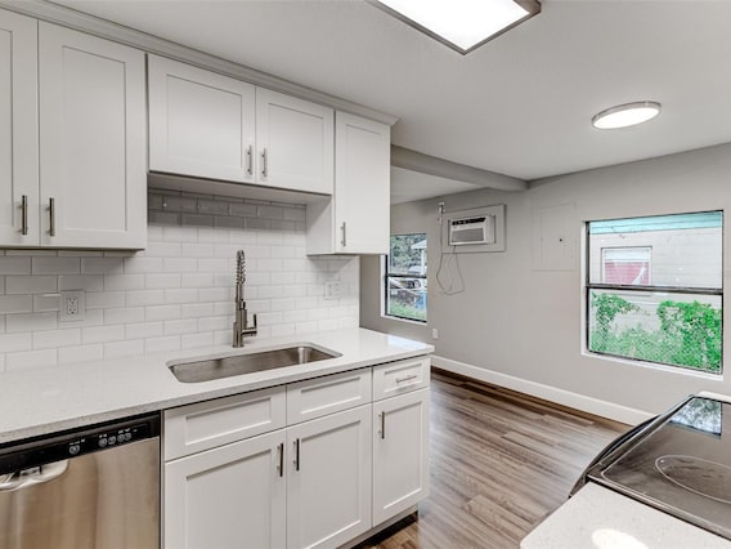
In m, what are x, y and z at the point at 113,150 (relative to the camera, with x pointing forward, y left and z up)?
(1.45, 1.03, 0.51)

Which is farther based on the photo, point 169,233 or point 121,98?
point 169,233

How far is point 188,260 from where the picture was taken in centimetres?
191

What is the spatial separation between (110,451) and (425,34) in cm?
185

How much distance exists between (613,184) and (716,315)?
131 centimetres

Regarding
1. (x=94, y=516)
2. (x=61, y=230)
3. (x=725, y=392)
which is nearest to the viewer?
(x=94, y=516)

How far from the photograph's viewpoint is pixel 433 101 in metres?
2.06

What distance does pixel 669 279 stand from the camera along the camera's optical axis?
3159mm

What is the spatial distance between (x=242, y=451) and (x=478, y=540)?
1.34 meters

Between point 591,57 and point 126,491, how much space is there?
2492 millimetres

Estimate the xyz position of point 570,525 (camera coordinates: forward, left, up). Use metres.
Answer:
(0.67, -0.37, -0.46)

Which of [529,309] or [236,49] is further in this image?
[529,309]

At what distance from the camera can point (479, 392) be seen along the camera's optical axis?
4.04 metres

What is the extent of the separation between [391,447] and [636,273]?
288 cm

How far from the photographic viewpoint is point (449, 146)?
2.84 meters

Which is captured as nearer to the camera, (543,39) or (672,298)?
(543,39)

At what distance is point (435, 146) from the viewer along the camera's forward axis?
9.32 feet

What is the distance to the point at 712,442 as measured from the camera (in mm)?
1005

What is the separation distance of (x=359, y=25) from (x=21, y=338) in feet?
6.19

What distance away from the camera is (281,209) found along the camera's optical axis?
7.38 ft

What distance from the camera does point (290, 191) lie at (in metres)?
1.94

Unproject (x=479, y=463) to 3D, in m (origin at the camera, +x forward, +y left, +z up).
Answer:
(2.58, -0.80, -1.33)

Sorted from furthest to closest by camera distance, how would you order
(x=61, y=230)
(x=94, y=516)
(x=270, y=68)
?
(x=270, y=68) → (x=61, y=230) → (x=94, y=516)
